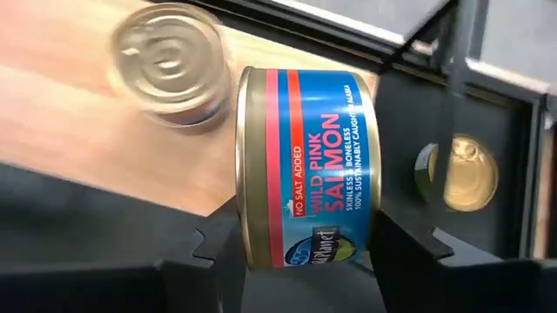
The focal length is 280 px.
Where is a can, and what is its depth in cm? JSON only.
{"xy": [308, 152], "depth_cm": 8.2}
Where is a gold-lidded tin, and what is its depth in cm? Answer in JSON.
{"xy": [473, 173], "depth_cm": 32.7}
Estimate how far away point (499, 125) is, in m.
0.374
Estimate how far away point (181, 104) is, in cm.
20.5
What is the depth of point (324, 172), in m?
0.082
